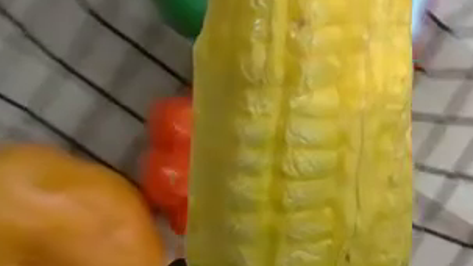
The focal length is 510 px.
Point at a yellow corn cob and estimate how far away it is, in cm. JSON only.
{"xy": [288, 157], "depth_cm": 7.8}
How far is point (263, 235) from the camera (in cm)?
8.1
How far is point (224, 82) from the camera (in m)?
0.08
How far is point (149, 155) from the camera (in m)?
0.21
